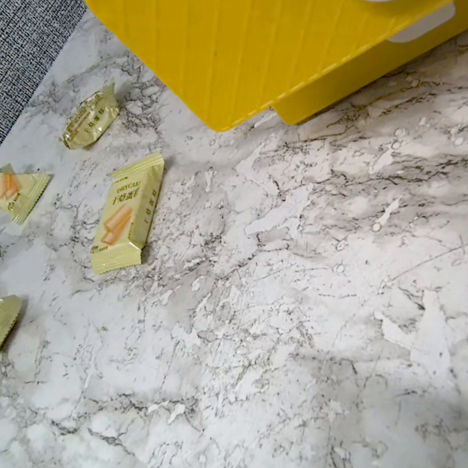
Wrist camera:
What's the depth of the pale yellow packet at pixel (x=123, y=232) in this frame, in metres?
=> 0.321 metres
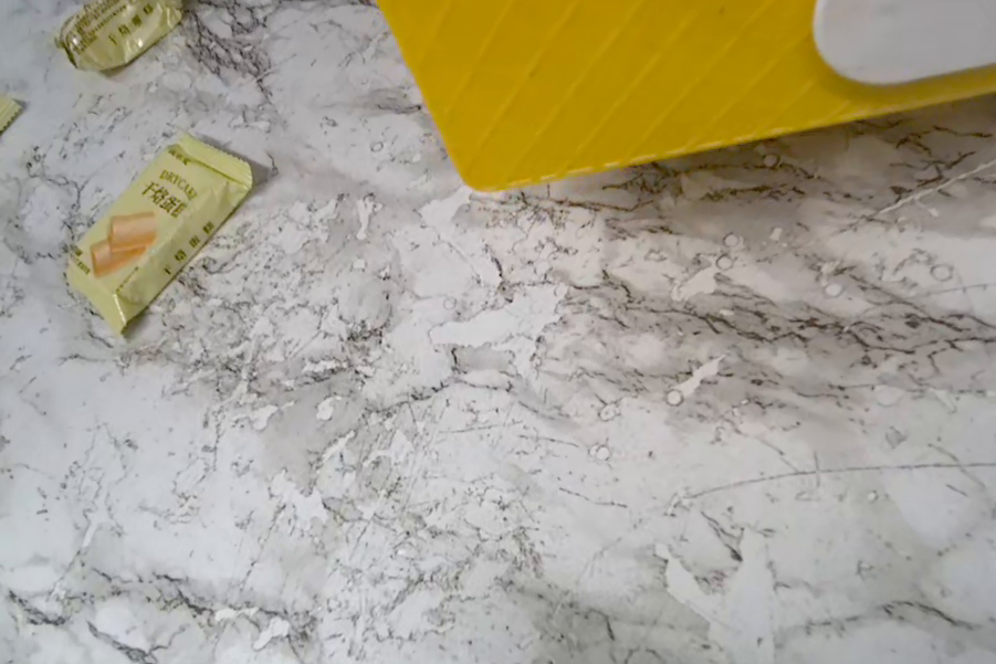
What's the depth of the pale yellow packet at pixel (x=194, y=183) in this frame, in metres?
=> 0.319 metres
